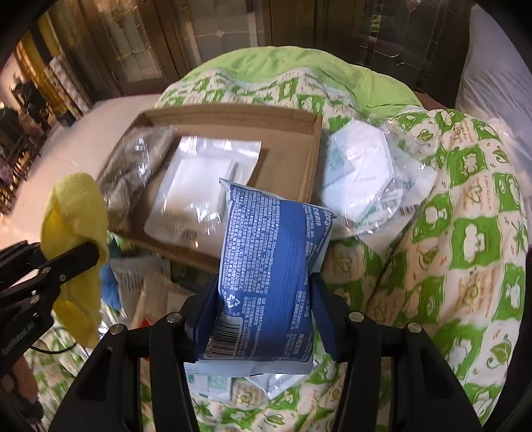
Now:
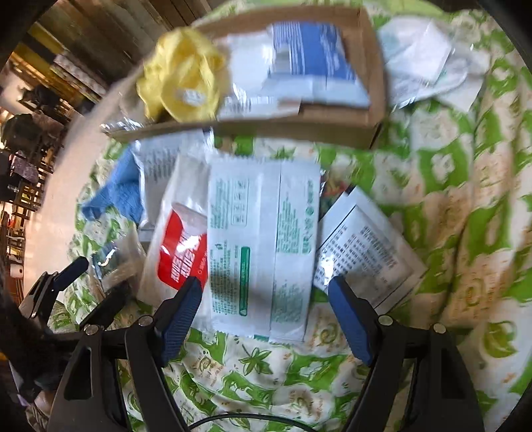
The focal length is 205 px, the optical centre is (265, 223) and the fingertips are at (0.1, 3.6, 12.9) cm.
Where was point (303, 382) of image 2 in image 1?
[234, 422]
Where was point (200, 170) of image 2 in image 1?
[160, 295]
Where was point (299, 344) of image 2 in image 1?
[228, 402]
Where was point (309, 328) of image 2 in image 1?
[234, 393]
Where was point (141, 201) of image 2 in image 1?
[119, 299]
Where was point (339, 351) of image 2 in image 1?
[255, 407]
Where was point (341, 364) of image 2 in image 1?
[257, 414]
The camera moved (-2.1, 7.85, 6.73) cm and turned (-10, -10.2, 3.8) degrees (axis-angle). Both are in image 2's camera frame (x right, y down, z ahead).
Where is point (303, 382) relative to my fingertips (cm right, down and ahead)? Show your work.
Match in image 1: (234, 422)
Lens distortion: too large to triangulate
Estimated depth ≈ 12.0 cm
Right of the camera ≈ 2.9 cm
Down from the camera ≈ 12.3 cm
From the fingertips = (right, down, depth) − fingertips = (2.9, 12.3, 12.0) − (0.1, 3.6, 12.9) = (2.8, 8.7, -0.9) cm
Between the fingers? no
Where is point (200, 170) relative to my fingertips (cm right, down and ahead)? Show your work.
Match in image 1: (160, 295)
Lens distortion: too large to triangulate
Estimated depth ≈ 13.1 cm
Right of the camera ≈ -4.3 cm
Down from the camera ≈ -3.6 cm
From the fingertips = (right, down, depth) − fingertips = (-4.3, -3.6, 13.1) − (0.1, 3.6, 12.9) = (-4.4, -7.2, 0.2) cm
Between the fingers? no
